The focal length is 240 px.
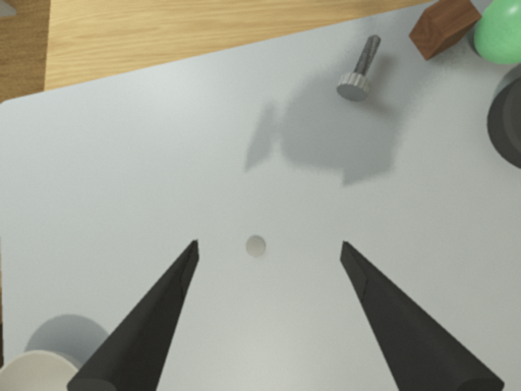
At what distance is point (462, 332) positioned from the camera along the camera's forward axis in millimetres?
204

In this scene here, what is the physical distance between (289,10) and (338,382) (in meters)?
0.37

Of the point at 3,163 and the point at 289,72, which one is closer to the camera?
the point at 289,72

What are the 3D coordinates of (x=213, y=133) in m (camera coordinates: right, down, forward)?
(-0.050, -0.066, 0.252)

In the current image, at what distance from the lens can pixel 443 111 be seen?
21.6cm

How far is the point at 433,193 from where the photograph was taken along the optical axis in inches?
8.41

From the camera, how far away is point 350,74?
8.10 inches

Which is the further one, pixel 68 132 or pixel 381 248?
pixel 68 132

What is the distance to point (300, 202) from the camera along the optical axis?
0.23 m

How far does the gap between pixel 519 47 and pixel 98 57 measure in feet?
1.33

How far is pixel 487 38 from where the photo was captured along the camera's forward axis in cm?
18.7

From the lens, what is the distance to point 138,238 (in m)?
0.26

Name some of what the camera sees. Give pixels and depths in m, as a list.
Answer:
- cube [442, 26]: 0.192 m
- bolt [356, 81]: 0.203 m
- coin [255, 247]: 0.235 m

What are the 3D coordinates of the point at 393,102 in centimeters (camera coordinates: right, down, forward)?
(12.6, -8.8, 22.4)

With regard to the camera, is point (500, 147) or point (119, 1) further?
point (119, 1)

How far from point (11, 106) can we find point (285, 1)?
14.01 inches

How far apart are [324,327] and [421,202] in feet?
0.48

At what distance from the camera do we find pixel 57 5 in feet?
0.98
